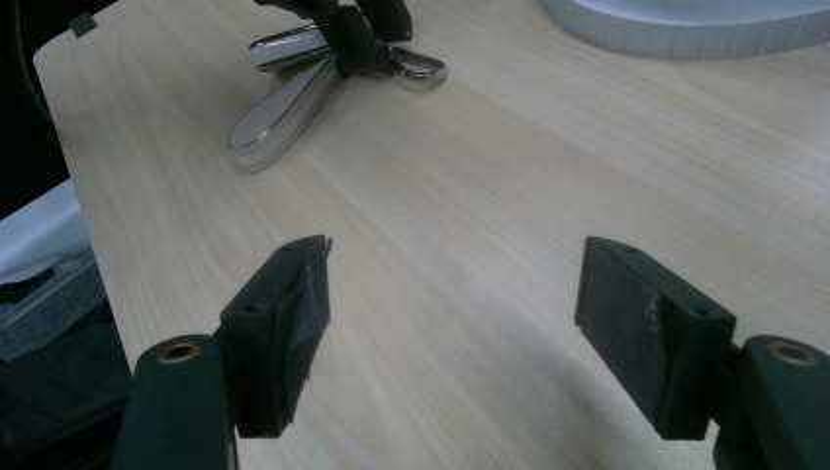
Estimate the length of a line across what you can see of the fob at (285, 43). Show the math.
Actual size ≈ 1.7 cm
Endpoints: (282, 32), (292, 63)
Size in the image = √((292 − 282)² + (63 − 32)²) = 33 px
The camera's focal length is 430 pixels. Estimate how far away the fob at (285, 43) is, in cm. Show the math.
Depth = focal length × actual size / size in the image = 430 × 1.7 / 33 = 22.2 cm
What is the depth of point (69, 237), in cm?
112.0
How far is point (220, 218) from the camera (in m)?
0.205
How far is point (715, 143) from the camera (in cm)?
15.6
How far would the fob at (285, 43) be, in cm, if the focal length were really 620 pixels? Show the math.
Depth = focal length × actual size / size in the image = 620 × 1.7 / 33 = 31.9 cm
